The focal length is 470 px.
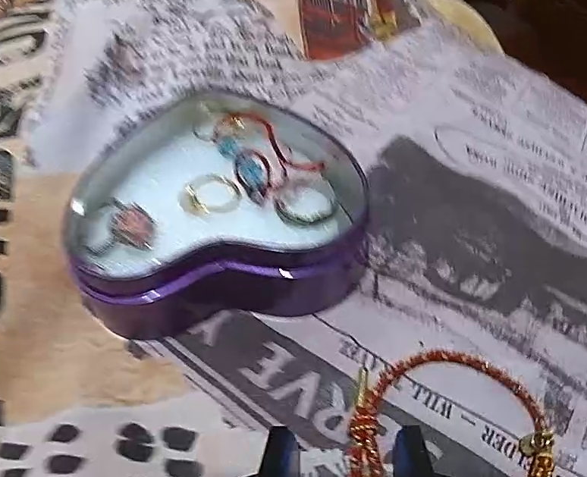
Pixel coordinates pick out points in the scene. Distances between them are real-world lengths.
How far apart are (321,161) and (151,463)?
0.377ft

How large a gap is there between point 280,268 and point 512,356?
0.079 meters

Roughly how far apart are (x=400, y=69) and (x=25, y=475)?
0.858 feet

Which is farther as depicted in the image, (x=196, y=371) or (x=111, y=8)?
(x=111, y=8)

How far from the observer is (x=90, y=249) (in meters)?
0.139

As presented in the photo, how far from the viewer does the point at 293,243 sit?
0.144 m

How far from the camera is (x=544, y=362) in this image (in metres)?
0.132

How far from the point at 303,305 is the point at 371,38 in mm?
222

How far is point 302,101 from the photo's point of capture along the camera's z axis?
0.229 meters

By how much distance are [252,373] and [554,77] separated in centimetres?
182.7

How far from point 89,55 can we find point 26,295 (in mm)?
135

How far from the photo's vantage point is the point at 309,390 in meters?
0.135

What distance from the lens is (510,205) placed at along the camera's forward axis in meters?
0.185

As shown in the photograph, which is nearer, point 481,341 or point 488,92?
point 481,341

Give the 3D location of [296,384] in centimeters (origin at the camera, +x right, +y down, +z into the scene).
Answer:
(0.0, 4.4, 13.6)

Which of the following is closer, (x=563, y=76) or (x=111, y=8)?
(x=111, y=8)

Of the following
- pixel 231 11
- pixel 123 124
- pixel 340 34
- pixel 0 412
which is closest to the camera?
pixel 0 412

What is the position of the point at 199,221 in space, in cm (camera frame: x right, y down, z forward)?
(-3.1, -0.6, 15.3)

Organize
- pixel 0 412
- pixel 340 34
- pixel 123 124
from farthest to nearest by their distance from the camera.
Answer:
pixel 340 34, pixel 123 124, pixel 0 412

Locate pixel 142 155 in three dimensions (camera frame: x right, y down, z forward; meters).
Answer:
(-0.059, -0.034, 0.175)

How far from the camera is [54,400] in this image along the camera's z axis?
12.6cm

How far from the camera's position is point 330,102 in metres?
0.230

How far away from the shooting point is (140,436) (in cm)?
12.4
